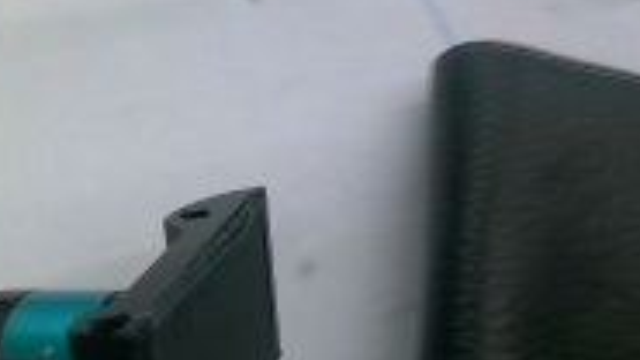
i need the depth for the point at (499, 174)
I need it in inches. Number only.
4.6
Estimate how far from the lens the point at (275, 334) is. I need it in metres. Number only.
0.117
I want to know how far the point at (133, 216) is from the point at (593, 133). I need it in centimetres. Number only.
7.7
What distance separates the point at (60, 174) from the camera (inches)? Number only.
5.2
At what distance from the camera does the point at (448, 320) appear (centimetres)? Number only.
10.7
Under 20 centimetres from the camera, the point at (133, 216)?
Yes
